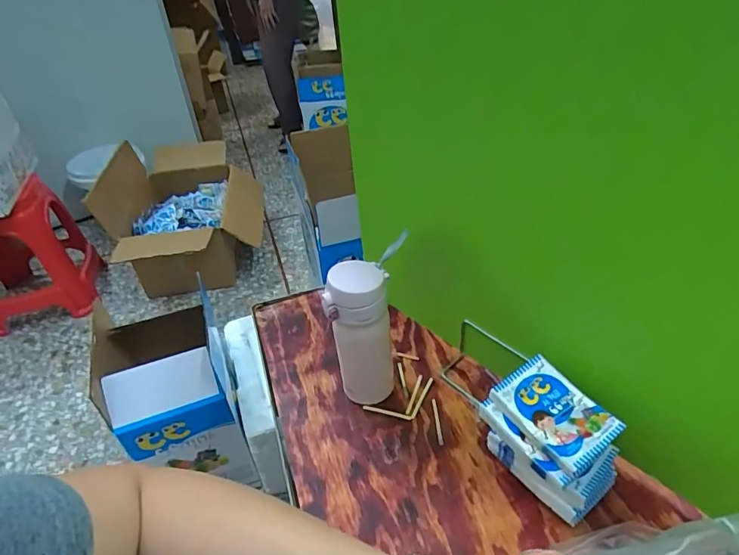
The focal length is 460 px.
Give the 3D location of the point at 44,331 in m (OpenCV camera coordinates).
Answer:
(-1.180, 0.196, 1.690)

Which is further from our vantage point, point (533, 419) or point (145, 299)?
point (145, 299)

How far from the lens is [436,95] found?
71.1 centimetres

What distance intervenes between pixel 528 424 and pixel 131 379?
0.798 m

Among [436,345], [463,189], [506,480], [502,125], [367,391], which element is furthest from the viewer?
[463,189]

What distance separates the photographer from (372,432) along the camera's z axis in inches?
22.43

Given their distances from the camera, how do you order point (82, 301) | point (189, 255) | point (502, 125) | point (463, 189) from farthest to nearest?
point (82, 301) > point (189, 255) > point (463, 189) > point (502, 125)

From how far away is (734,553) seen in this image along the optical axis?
0.316 metres

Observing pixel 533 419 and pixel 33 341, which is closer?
pixel 533 419

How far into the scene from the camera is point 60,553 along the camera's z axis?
9.64 inches

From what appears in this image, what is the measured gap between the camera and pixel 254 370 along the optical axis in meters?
1.145

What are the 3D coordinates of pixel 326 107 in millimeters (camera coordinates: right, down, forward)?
(-205, -814, 2230)

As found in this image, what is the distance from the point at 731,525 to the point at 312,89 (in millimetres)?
2131

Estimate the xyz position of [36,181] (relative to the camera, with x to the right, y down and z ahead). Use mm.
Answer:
(-1261, -365, 1760)

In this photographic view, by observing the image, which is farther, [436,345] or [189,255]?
[189,255]

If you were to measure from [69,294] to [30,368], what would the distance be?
12.08 inches

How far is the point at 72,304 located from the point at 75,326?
0.106 metres

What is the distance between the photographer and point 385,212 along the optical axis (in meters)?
1.078

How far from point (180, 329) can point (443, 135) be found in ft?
2.298

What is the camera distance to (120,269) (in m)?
1.916

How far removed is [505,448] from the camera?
488 mm

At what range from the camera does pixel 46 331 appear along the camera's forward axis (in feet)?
5.547

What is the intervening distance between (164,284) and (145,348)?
745mm
